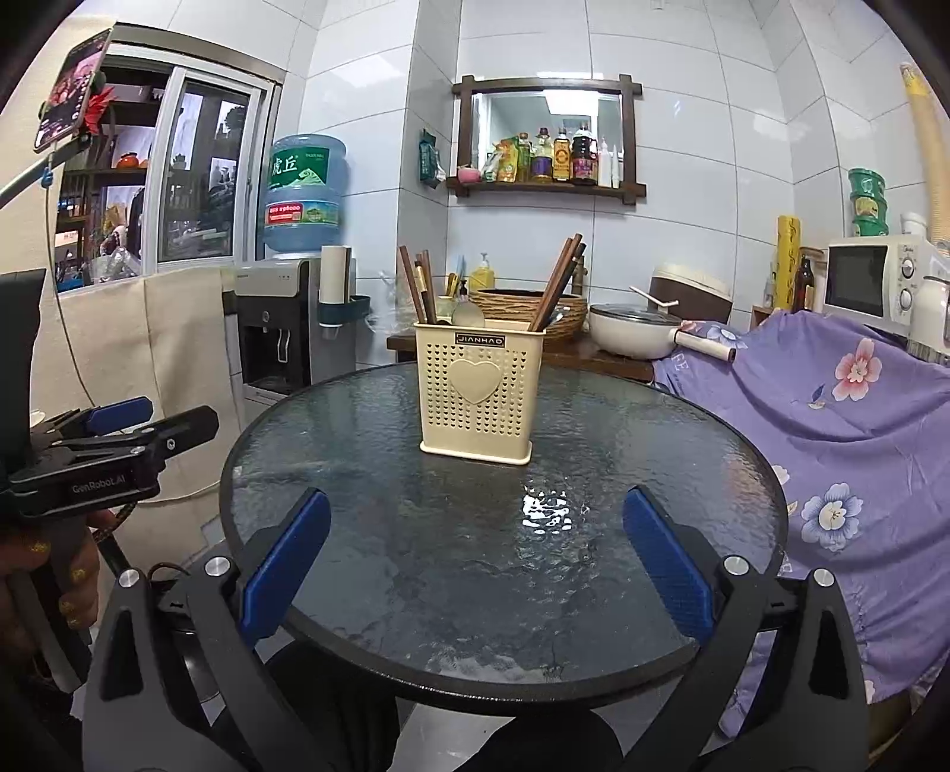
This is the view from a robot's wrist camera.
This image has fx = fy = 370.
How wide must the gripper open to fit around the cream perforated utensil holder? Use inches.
5.2 inches

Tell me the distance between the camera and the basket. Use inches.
39.3 inches

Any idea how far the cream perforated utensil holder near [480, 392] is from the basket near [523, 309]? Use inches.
25.5 inches

